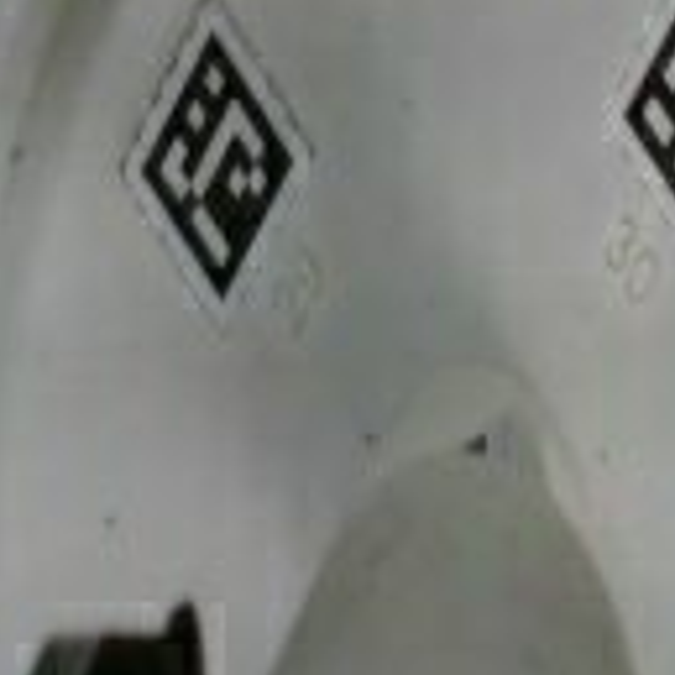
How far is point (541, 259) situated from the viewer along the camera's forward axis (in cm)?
14.4

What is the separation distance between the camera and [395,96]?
0.147 metres

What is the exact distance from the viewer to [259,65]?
0.495 feet

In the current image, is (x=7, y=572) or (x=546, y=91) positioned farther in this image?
(x=7, y=572)

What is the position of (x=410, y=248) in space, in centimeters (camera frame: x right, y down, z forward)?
(1.3, -0.9, 14.8)

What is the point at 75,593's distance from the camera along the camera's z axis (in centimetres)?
16.2

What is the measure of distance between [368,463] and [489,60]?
4.6 cm

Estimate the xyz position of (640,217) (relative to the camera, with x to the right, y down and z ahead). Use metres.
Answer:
(0.053, -0.012, 0.140)

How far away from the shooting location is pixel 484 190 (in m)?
0.145

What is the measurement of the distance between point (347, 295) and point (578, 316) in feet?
0.136

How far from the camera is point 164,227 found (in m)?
0.155

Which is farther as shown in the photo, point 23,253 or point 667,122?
point 23,253

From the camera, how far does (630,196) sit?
0.140 meters

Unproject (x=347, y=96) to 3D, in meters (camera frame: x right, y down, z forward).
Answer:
(0.002, -0.024, 0.148)

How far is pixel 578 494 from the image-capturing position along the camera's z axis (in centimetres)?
14.4

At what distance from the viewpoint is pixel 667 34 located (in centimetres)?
13.8

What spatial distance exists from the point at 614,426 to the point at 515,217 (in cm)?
2.7

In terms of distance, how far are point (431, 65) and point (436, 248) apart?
0.061 ft

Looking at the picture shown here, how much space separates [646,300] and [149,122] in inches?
3.59

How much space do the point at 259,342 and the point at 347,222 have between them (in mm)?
20
